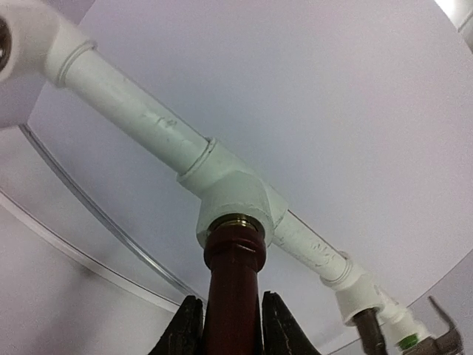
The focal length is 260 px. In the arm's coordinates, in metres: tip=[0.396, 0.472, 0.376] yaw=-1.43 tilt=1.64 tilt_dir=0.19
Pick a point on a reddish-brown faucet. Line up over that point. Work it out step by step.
Reddish-brown faucet: at (233, 288)
Where the gripper would land: (236, 305)
Error right in the picture ≈ -0.010 m
Error up in the picture ≈ -0.004 m
Picture right, in the arm's axes = (cos(yaw), sin(yaw)) = (cos(-1.43), sin(-1.43)) = (0.140, -0.990)
Picture up, in the arm's axes = (-sin(yaw), cos(yaw)) = (0.990, 0.140)
Move = error right × picture right + error up × picture up = -0.010 × (0.140, -0.990) + (-0.004) × (0.990, 0.140) = (-0.005, 0.009) m
New position = tip + move = (0.396, 0.472) + (-0.005, 0.009) = (0.391, 0.481) m
Distance to move = √((-0.005)² + 0.009²) = 0.010 m
Lined up before moving (within 0.02 m)? 0.010 < 0.02, so yes
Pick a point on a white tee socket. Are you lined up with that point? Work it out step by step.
White tee socket: at (228, 193)
Where the gripper would land: (236, 305)
Error right in the picture ≈ -0.019 m
Error up in the picture ≈ 0.048 m
Picture right, in the arm's axes = (cos(yaw), sin(yaw)) = (cos(-1.43), sin(-1.43)) = (0.140, -0.990)
Picture up, in the arm's axes = (-sin(yaw), cos(yaw)) = (0.990, 0.140)
Move = error right × picture right + error up × picture up = -0.019 × (0.140, -0.990) + 0.048 × (0.990, 0.140) = (0.045, 0.026) m
New position = tip + move = (0.396, 0.472) + (0.045, 0.026) = (0.441, 0.498) m
Distance to move = √(0.045² + 0.026²) = 0.052 m
Lined up (within 0.02 m)? 0.052 ≥ 0.02, so no
